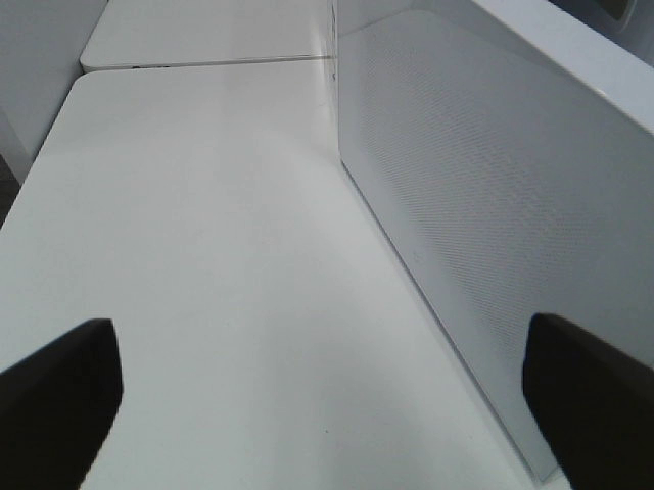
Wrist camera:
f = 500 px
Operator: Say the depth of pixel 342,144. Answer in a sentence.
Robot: In camera coordinates, pixel 342,144 has a depth of 20.5 in.
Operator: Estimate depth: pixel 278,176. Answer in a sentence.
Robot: Relative to the camera, pixel 278,176 sits at a depth of 20.8 in.
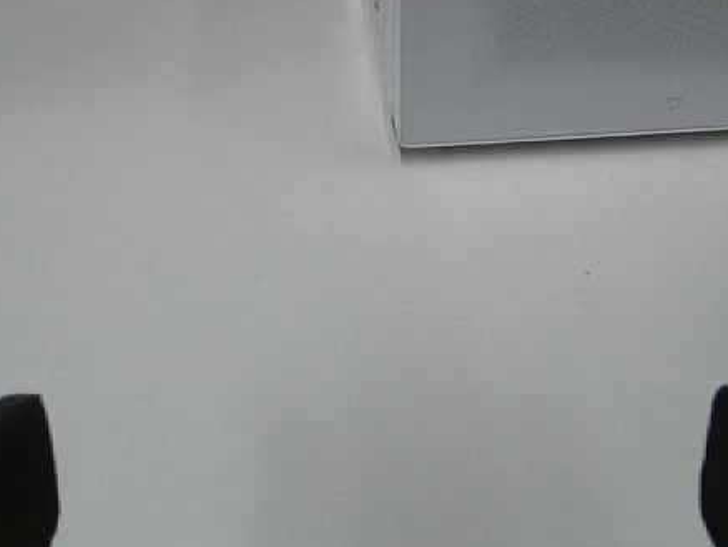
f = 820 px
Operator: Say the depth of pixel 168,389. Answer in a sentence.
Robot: In camera coordinates, pixel 168,389 has a depth of 16.6 in.
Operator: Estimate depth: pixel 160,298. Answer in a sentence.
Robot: Relative to the camera, pixel 160,298 sits at a depth of 18.2 in.
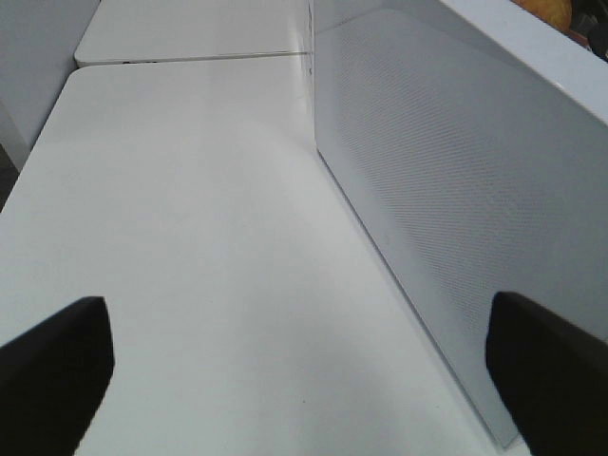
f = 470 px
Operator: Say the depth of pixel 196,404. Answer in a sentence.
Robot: In camera coordinates, pixel 196,404 has a depth of 13.9 in.
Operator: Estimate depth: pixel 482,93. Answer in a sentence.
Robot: Relative to the camera, pixel 482,93 sits at a depth of 9.5 in.
